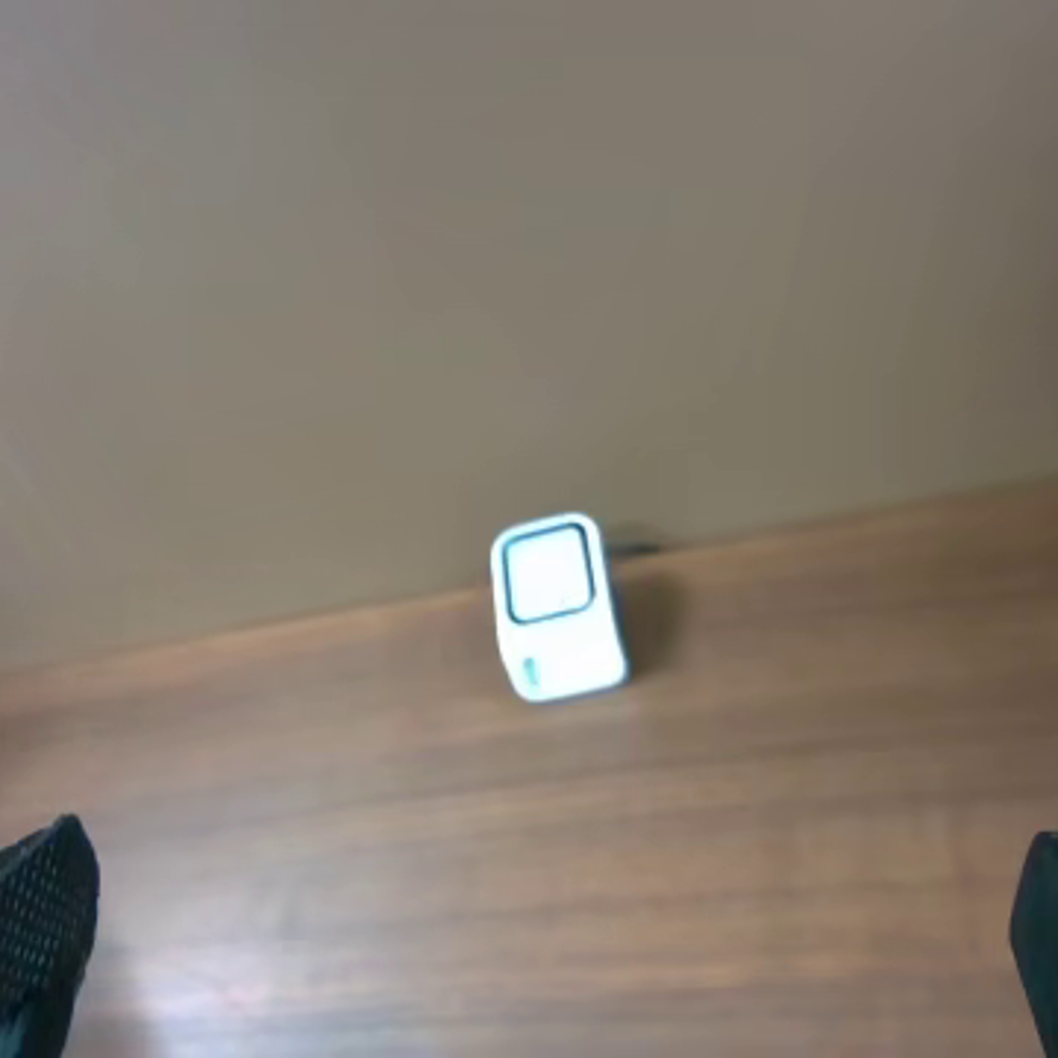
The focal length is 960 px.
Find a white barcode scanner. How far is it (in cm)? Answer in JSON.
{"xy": [559, 645], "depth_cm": 71.1}
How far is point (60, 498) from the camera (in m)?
0.84
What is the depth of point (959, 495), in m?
0.78
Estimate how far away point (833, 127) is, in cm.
60.0
